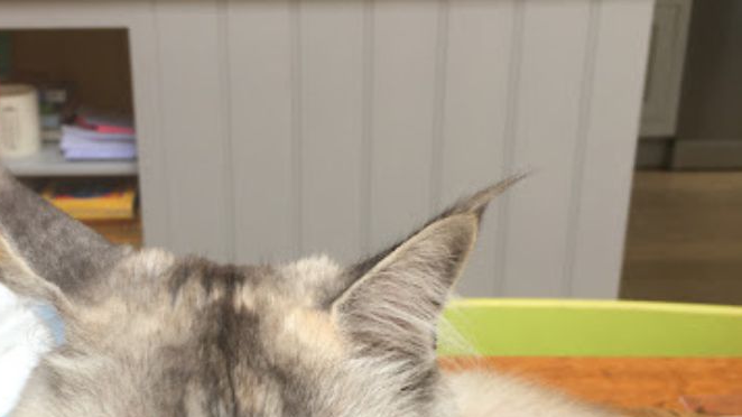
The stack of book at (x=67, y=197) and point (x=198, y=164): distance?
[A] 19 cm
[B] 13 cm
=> A
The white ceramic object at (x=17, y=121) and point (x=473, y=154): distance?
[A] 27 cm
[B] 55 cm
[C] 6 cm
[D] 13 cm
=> B
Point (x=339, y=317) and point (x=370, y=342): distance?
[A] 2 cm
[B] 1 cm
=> A
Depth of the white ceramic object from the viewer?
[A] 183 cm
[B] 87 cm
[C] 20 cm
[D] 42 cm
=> A
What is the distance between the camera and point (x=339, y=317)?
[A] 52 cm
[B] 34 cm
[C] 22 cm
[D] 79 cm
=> D
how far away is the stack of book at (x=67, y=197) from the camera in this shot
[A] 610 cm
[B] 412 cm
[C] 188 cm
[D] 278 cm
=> C
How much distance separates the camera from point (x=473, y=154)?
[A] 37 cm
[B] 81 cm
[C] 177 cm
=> C
